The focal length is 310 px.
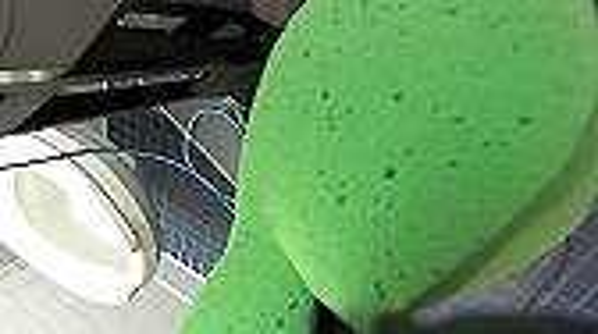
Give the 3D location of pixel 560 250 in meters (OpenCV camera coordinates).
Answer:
(0.568, 0.170, 0.648)

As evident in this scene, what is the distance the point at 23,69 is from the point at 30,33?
1.5cm

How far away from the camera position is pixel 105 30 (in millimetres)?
154

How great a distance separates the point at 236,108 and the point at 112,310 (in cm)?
100.6

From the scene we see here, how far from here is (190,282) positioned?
116.4 centimetres

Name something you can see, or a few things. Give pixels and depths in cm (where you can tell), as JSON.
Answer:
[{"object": "toilet", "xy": [65, 222], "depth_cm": 82.2}, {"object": "bright green sponge", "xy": [418, 151]}, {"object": "thin blue cable", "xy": [204, 182]}]

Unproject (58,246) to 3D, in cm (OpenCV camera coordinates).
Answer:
(-59.2, 19.8, 78.9)

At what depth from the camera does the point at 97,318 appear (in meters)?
1.055

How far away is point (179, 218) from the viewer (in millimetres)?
1078

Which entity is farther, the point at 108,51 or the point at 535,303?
the point at 535,303

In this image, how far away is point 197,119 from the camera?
1.842ft

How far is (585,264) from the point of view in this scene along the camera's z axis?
0.647 m

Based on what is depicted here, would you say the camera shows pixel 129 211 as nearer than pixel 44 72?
No

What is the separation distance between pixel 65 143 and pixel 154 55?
1.826 ft

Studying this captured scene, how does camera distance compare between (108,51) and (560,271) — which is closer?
(108,51)

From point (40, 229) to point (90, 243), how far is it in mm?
123

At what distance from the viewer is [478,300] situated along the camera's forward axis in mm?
767

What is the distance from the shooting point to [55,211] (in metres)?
0.813
